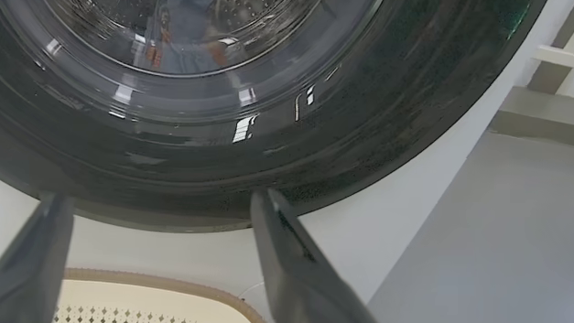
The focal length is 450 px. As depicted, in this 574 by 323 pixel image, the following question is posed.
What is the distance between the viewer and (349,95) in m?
0.354

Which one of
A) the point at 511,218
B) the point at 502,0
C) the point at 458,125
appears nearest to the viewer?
the point at 502,0

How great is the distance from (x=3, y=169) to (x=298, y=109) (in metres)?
0.236

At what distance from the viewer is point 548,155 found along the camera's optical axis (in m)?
1.343

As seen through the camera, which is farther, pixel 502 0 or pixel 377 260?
pixel 377 260

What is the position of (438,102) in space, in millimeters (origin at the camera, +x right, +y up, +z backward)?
(105, 44, -355)

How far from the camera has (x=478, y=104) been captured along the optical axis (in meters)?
0.414

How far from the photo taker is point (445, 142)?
16.89 inches

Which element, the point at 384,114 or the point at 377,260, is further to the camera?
the point at 377,260

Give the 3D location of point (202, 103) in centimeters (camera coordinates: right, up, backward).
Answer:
(-6.9, 4.7, -36.7)

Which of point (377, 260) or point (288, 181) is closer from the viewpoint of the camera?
point (288, 181)

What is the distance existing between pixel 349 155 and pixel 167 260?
0.217 m

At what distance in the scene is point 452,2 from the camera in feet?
1.043

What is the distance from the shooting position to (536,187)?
1169mm

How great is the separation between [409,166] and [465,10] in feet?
0.514

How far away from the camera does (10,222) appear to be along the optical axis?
381 millimetres

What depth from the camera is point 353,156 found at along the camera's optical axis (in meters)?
0.371

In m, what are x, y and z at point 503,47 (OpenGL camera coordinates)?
(0.141, 0.077, -0.334)

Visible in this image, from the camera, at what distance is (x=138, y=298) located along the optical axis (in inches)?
17.26

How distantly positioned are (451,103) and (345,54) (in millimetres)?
82

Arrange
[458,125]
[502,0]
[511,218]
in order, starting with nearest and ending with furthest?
1. [502,0]
2. [458,125]
3. [511,218]

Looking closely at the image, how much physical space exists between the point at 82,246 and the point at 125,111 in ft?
0.533

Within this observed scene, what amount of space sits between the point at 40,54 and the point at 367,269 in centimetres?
39.5
